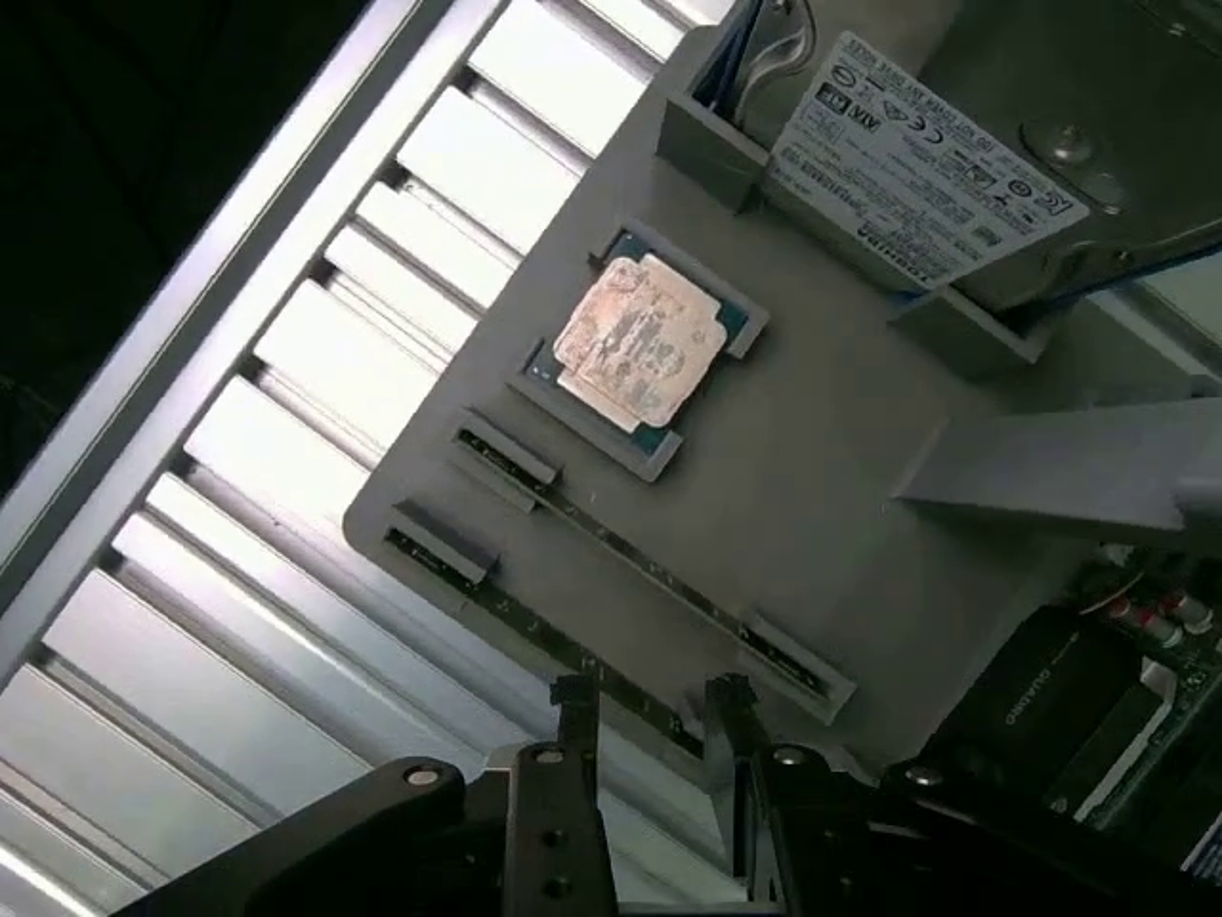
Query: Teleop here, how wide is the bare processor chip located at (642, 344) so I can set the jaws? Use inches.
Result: 1.7 in
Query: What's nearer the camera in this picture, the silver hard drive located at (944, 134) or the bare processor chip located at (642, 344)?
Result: the silver hard drive
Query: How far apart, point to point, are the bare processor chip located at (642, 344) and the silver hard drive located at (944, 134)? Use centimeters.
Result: 10.1 cm
